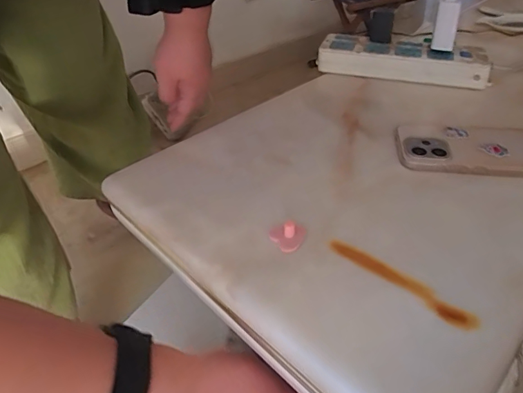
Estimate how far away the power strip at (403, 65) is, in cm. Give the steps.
Endpoints: (318, 51), (491, 70)
Real size: about 24.9 cm
Size in pixels = sqrt((491 - 318)^2 + (70 - 51)^2) = 174 px
Focal length: about 430 px
Distance from the camera = focal length * real size / size in pixels = 430 * 24.9 / 174 = 61.5 cm
